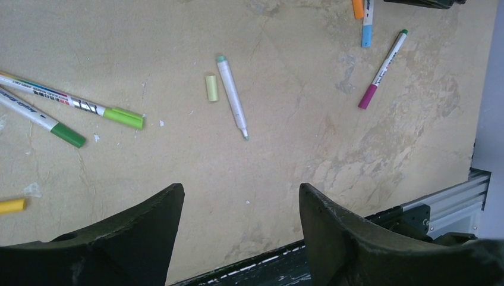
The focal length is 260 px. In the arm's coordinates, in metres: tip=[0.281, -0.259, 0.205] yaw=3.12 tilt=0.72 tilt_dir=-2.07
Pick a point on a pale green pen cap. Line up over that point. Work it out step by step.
Pale green pen cap: at (116, 114)
Going straight down, the gripper lands at: (191, 134)
Offset right in the picture ≈ -0.081 m
Offset up in the picture ≈ 0.028 m
Picture right, in the arm's axes = (cos(yaw), sin(yaw)) = (cos(3.12), sin(3.12)) = (-1.000, 0.022)
Picture up, in the arm's axes = (-sin(yaw), cos(yaw)) = (-0.022, -1.000)
Move = offset right × picture right + offset up × picture up = -0.081 × (-1.000, 0.022) + 0.028 × (-0.022, -1.000) = (0.080, -0.030) m
Goal = tip + move = (0.281, -0.259) + (0.080, -0.030) = (0.361, -0.289) m
Length of the move = √(0.080² + (-0.030)²) = 0.085 m
Lined up already (within 0.02 m)? 0.085 ≥ 0.02, so no
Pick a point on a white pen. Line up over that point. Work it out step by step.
White pen: at (224, 71)
Going straight down, the gripper lands at: (191, 134)
Offset right in the picture ≈ 0.042 m
Offset up in the picture ≈ 0.077 m
Picture right, in the arm's axes = (cos(yaw), sin(yaw)) = (cos(3.12), sin(3.12)) = (-1.000, 0.022)
Picture up, in the arm's axes = (-sin(yaw), cos(yaw)) = (-0.022, -1.000)
Move = offset right × picture right + offset up × picture up = 0.042 × (-1.000, 0.022) + 0.077 × (-0.022, -1.000) = (-0.044, -0.076) m
Goal = tip + move = (0.281, -0.259) + (-0.044, -0.076) = (0.237, -0.335) m
Length of the move = √((-0.044)² + (-0.076)²) = 0.088 m
Lined up already (within 0.02 m)? 0.088 ≥ 0.02, so no
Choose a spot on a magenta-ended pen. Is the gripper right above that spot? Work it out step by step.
Magenta-ended pen: at (369, 92)
Going straight down, the gripper lands at: (191, 134)
Offset right in the picture ≈ 0.278 m
Offset up in the picture ≈ 0.051 m
Picture right, in the arm's axes = (cos(yaw), sin(yaw)) = (cos(3.12), sin(3.12)) = (-1.000, 0.022)
Picture up, in the arm's axes = (-sin(yaw), cos(yaw)) = (-0.022, -1.000)
Move = offset right × picture right + offset up × picture up = 0.278 × (-1.000, 0.022) + 0.051 × (-0.022, -1.000) = (-0.279, -0.045) m
Goal = tip + move = (0.281, -0.259) + (-0.279, -0.045) = (0.002, -0.304) m
Length of the move = √((-0.279)² + (-0.045)²) = 0.283 m
Lined up (within 0.02 m)? 0.283 ≥ 0.02, so no
